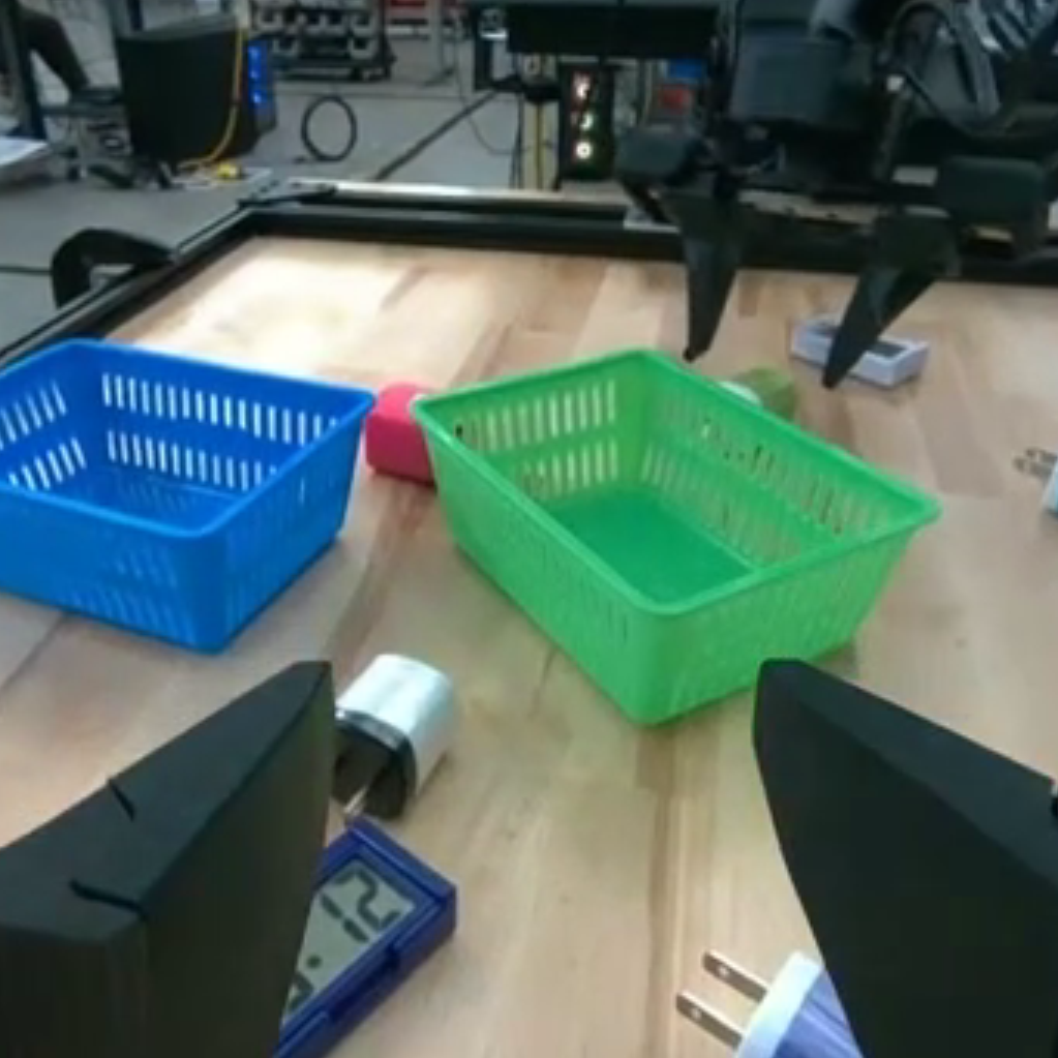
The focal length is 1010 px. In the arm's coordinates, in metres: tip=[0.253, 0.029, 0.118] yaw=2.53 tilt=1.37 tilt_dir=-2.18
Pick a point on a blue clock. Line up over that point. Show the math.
Blue clock: pixel (386, 904)
Where the gripper would land: below the picture
Error right in the picture ≈ -0.031 m
Error up in the picture ≈ 0.070 m
Picture right, in the arm's axes = (cos(yaw), sin(yaw)) = (cos(2.53), sin(2.53)) = (-0.819, 0.574)
Picture up, in the arm's axes = (-sin(yaw), cos(yaw)) = (-0.574, -0.819)
Move = error right × picture right + error up × picture up = -0.031 × (-0.819, 0.574) + 0.070 × (-0.574, -0.819) = (-0.015, -0.075) m
Target = tip + move = (0.253, 0.029) + (-0.015, -0.075) = (0.238, -0.046) m
Distance to move = √((-0.015)² + (-0.075)²) = 0.076 m
Lined up to begin with (within 0.02 m)? 0.076 ≥ 0.02, so no
